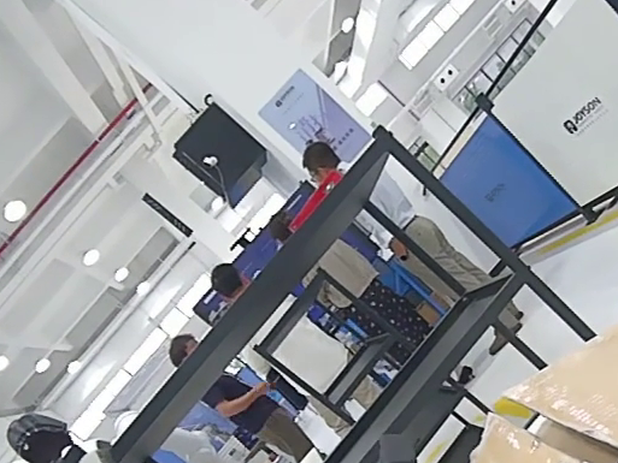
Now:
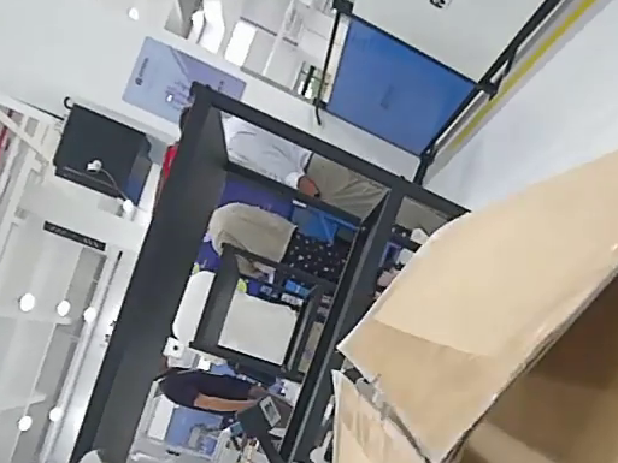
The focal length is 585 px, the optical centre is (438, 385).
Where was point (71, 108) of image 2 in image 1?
[209, 105]
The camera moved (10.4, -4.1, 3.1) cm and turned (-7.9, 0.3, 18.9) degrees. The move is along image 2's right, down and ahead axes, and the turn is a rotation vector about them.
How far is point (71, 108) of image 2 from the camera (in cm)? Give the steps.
Same point in image 1: (209, 105)
Lens distortion: too large to triangulate
Depth ≈ 312.8 cm
